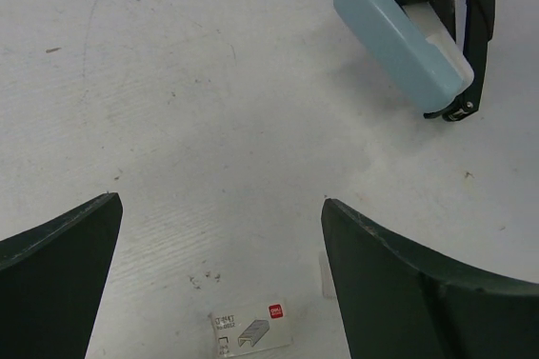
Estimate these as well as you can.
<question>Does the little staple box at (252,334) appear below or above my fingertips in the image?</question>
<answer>below</answer>
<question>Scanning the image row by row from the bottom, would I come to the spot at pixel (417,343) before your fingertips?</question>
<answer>yes</answer>
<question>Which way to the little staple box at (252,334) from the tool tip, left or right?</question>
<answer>right</answer>
